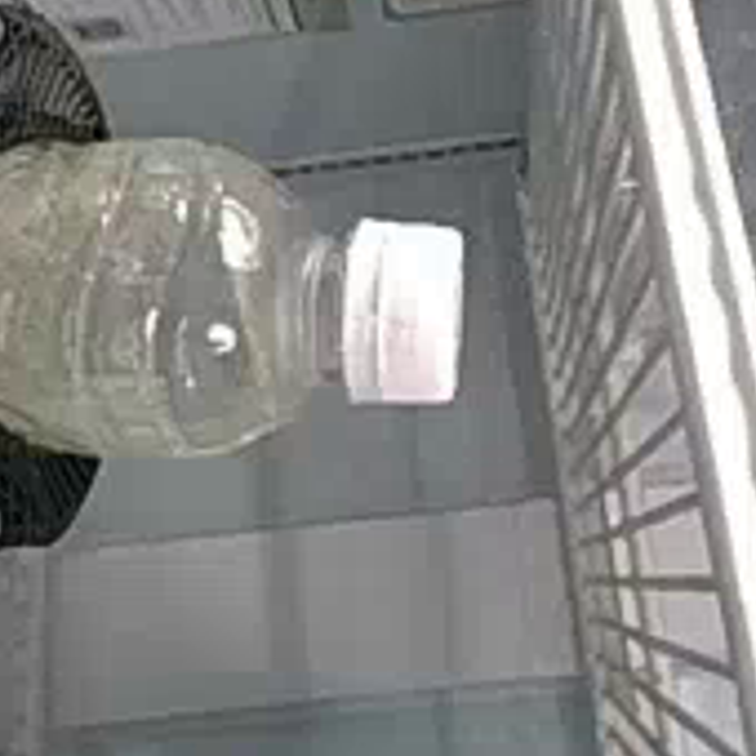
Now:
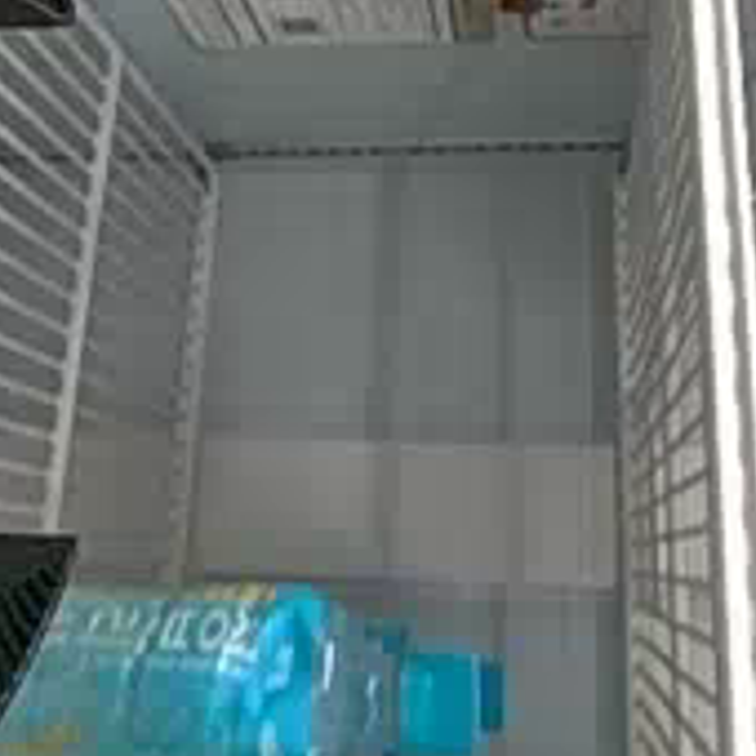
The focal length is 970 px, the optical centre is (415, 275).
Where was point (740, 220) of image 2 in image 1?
[716, 202]
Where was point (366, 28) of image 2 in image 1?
[184, 24]
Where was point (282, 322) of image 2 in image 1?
hidden
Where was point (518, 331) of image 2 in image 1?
hidden
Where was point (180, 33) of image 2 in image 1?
out of view
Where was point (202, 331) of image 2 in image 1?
hidden
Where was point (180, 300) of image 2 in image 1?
hidden
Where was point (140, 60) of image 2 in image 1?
out of view
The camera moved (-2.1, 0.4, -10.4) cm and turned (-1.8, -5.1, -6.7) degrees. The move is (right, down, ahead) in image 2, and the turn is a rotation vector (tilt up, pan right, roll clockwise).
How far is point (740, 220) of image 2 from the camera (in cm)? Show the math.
In image 1: (716, 202)
Lens distortion: small
With the camera's turn undone = (716, 202) rotated by (1.8, 5.1, 6.7) degrees = (823, 210)
Parallax in x = 823 - 740 = 83 px
Pixels from centre = 823 - 415 = 408 px
Depth = (focal length * move right - pixels from centre * move ahead) / parallax = (970 * (-2.1) - 408 * (-10.4)) / 83 = (-2037 - (-4243.2)) / 83 = 2206.2 / 83 = 26.6 cm
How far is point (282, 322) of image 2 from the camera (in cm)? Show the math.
In image 1: hidden, so can't triangulate
Estimated depth ≈ 64.8 cm
